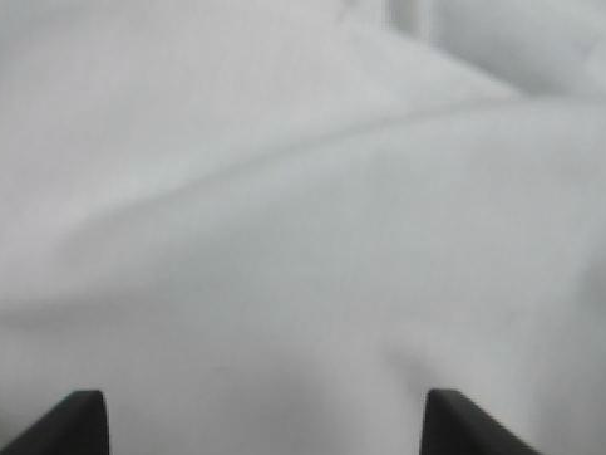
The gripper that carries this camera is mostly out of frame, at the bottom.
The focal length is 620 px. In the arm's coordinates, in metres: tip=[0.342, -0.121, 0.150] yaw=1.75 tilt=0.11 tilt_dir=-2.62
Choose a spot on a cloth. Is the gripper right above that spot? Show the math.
Cloth: pixel (260, 220)
Where the gripper would land: (275, 350)
Error right in the picture ≈ -0.004 m
Error up in the picture ≈ 0.031 m
Picture right, in the arm's axes = (cos(yaw), sin(yaw)) = (cos(1.75), sin(1.75)) = (-0.178, 0.984)
Picture up, in the arm's axes = (-sin(yaw), cos(yaw)) = (-0.984, -0.178)
Move = error right × picture right + error up × picture up = -0.004 × (-0.178, 0.984) + 0.031 × (-0.984, -0.178) = (-0.030, -0.009) m
Target = tip + move = (0.342, -0.121) + (-0.030, -0.009) = (0.312, -0.130) m
Length of the move = √((-0.030)² + (-0.009)²) = 0.031 m
Lined up (within 0.02 m)? 0.031 ≥ 0.02, so no
